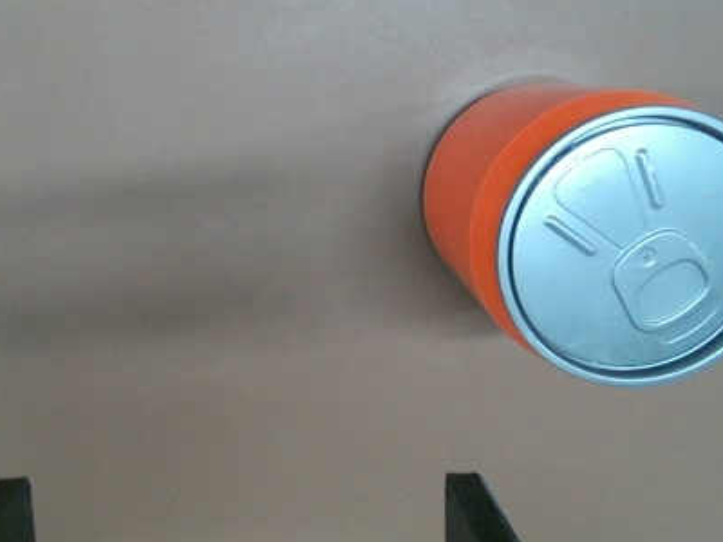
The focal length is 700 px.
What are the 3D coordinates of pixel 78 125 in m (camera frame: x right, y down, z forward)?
(-0.238, -0.123, 0.562)

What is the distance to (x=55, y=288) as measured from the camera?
1.963 feet

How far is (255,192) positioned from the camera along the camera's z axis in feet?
1.941

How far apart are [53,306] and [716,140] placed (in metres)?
0.522

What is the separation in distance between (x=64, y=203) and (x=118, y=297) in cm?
9.5

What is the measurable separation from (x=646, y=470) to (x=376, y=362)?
0.906 ft

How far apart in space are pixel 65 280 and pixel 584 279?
42.8cm

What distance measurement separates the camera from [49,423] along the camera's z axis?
0.633 metres

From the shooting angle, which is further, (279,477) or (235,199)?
(279,477)

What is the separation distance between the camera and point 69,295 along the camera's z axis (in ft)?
1.972

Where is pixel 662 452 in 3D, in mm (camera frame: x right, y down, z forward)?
(277, 167, 689)

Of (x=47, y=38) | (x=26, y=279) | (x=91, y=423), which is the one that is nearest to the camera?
(x=47, y=38)

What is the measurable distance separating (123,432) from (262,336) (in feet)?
0.531

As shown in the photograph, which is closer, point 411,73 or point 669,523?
point 411,73

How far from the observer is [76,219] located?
0.584 m

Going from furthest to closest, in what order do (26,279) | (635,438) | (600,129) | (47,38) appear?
(635,438)
(26,279)
(47,38)
(600,129)

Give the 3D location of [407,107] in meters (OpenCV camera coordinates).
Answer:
(0.037, -0.137, 0.584)

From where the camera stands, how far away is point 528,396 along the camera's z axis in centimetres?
66.4

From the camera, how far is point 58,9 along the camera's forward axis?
1.759 ft

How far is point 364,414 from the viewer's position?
655mm

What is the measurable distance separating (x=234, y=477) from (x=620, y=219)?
1.412ft

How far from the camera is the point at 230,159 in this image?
58.2 centimetres
